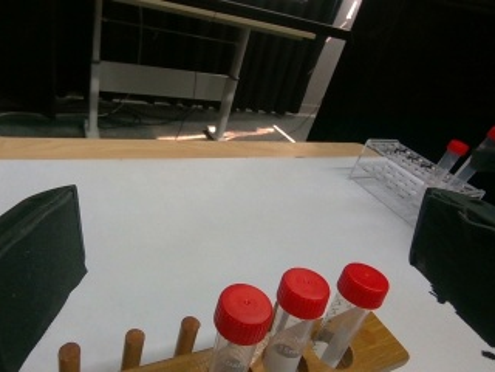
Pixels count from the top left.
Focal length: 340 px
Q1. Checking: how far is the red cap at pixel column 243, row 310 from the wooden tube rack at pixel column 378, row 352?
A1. 10.7 centimeters.

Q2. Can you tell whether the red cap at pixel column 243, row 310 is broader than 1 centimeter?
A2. Yes.

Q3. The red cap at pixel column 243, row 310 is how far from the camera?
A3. 12.1 centimeters.

